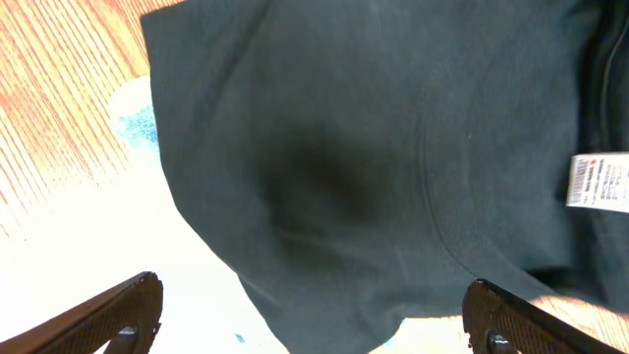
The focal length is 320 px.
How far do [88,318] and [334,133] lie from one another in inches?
4.89

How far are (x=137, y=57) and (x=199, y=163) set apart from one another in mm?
69

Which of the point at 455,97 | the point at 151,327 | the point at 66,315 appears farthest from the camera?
the point at 455,97

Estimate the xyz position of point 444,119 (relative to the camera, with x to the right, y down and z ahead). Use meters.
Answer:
(0.068, -0.031, 0.167)

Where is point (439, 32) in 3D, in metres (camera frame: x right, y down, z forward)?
(0.068, -0.079, 0.173)

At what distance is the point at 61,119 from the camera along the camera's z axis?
179 millimetres

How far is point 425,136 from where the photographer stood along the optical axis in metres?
0.17

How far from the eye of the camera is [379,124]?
0.17 m

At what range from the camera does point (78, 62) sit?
0.18 meters

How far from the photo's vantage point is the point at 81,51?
177 mm

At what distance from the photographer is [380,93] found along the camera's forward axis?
164 millimetres

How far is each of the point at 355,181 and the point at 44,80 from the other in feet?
0.59

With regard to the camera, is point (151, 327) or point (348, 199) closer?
point (151, 327)

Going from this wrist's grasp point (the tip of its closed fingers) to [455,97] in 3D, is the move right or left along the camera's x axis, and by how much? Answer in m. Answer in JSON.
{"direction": "right", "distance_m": 0.074}

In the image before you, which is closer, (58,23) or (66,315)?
(66,315)

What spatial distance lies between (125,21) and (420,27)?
0.16 meters

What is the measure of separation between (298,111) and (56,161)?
0.468 ft

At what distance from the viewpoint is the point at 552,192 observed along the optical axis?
0.553 feet

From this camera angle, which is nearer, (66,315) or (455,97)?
(66,315)

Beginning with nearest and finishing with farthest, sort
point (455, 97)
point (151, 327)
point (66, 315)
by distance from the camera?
point (66, 315)
point (151, 327)
point (455, 97)

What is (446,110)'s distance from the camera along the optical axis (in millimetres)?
167

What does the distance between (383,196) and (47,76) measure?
0.20m

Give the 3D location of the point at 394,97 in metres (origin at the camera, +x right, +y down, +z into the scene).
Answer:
(0.041, -0.041, 0.165)

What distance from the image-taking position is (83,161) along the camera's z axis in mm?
182

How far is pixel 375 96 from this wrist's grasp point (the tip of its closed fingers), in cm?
10.7

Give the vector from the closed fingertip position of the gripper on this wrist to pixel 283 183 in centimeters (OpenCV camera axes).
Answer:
(-1.6, -3.1, 7.5)

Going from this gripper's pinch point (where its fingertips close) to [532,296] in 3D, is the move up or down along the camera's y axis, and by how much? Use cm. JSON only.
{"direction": "down", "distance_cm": 3.4}
